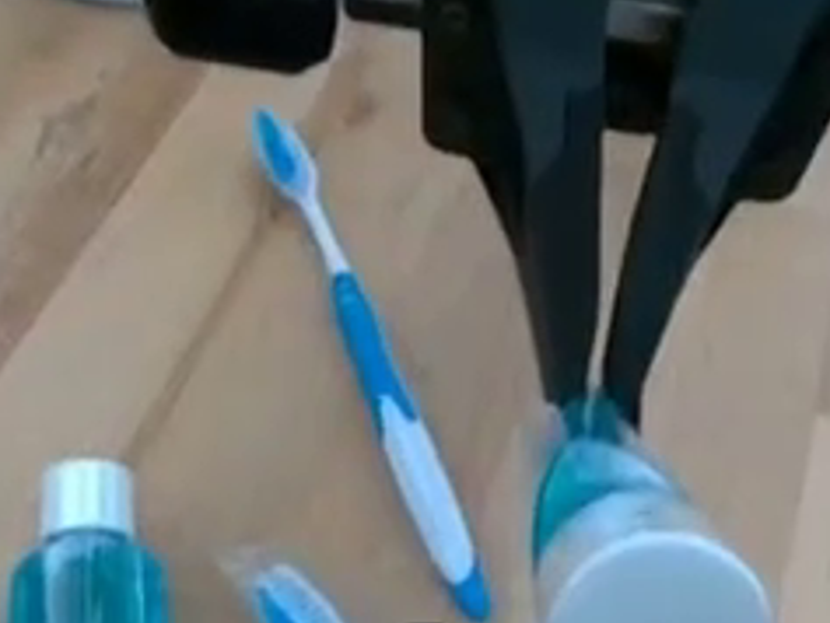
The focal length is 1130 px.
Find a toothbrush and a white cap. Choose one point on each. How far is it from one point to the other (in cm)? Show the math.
Toothbrush: pixel (407, 449), depth ≈ 32.4 cm
White cap: pixel (82, 484), depth ≈ 28.8 cm
Offset in the image plane ≈ 7.9 cm
Depth offset = 32.4 - 28.8 = 3.6 cm
Distance = √(offset in the image plane² + depth offset²) = √(7.9² + 3.6²) = 8.7 cm
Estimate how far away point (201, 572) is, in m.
0.301
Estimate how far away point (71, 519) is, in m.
0.282
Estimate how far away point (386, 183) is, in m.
0.385
